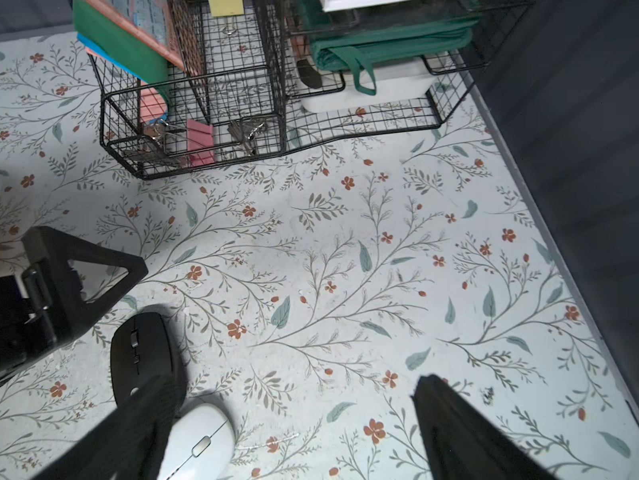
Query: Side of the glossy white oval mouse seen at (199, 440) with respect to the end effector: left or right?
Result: Left.
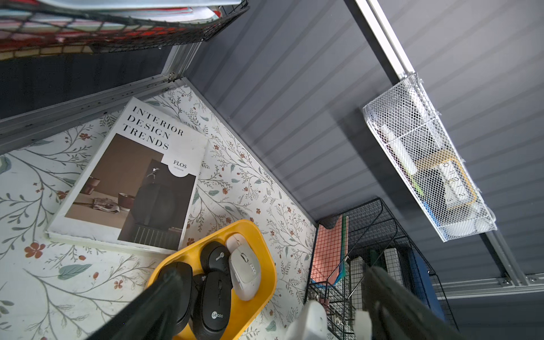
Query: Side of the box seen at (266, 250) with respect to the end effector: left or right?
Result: Left.
